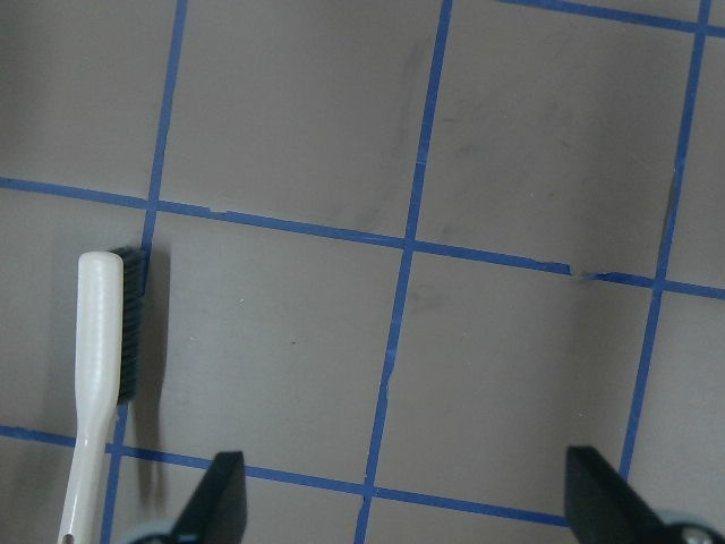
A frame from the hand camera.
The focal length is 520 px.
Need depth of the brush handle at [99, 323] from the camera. 44.3 centimetres
